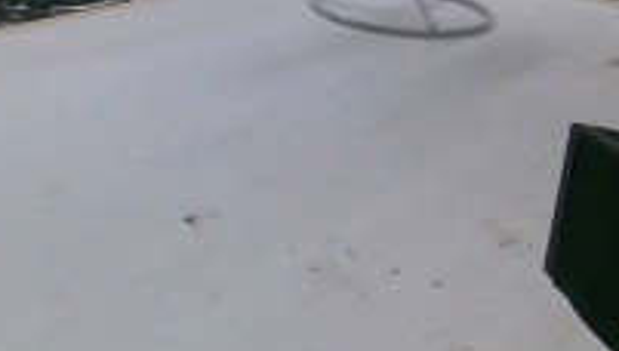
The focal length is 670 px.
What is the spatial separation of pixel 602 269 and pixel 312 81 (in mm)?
300

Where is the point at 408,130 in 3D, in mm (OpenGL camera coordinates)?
(46, 22, -340)

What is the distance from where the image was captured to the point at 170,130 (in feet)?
1.027

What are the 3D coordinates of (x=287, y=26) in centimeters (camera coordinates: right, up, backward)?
(-1.6, 10.7, -47.5)

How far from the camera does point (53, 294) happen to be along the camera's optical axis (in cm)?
20.5

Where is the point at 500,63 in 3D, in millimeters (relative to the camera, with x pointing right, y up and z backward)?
(117, 72, -443)

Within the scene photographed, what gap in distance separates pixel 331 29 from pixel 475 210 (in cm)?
23.2

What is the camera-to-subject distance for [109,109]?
1.071ft

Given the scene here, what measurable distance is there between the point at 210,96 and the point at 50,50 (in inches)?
4.66

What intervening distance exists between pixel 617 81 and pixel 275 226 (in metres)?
0.274

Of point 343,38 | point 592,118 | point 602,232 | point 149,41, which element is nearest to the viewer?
point 602,232

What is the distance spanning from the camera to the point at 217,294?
21.6 centimetres

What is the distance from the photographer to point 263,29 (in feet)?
1.513

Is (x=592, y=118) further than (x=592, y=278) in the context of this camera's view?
Yes

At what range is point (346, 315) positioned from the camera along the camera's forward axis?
216 mm

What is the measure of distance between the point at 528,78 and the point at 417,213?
0.613 feet

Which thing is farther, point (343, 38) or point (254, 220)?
point (343, 38)

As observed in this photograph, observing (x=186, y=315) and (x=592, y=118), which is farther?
(x=592, y=118)

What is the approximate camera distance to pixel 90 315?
0.656ft

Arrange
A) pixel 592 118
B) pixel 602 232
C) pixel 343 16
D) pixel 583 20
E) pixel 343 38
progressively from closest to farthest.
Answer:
pixel 602 232, pixel 592 118, pixel 343 38, pixel 343 16, pixel 583 20

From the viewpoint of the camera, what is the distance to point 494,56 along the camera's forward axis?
45.4 centimetres

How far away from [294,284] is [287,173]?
7.4 cm

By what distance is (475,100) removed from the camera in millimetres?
384
